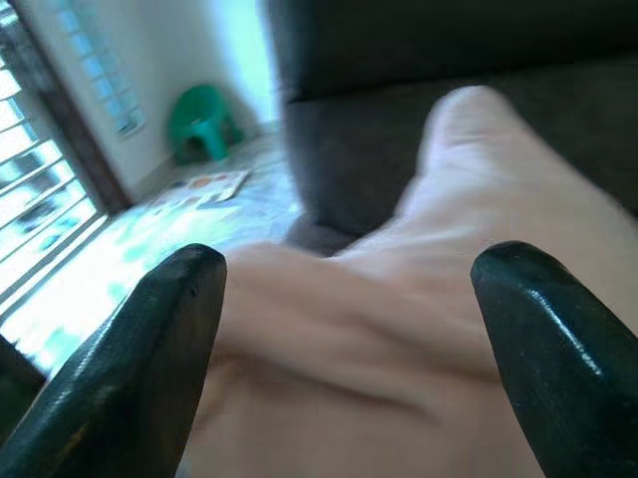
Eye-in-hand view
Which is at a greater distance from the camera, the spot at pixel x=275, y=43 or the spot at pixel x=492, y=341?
The spot at pixel x=275, y=43

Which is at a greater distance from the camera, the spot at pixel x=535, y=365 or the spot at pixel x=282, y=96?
The spot at pixel x=282, y=96

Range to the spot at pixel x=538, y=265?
Approx. 8.1 centimetres

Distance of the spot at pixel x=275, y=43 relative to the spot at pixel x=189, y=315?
Approx. 53.5 centimetres

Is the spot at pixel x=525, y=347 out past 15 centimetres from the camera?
No

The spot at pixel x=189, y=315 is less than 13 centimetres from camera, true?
Yes

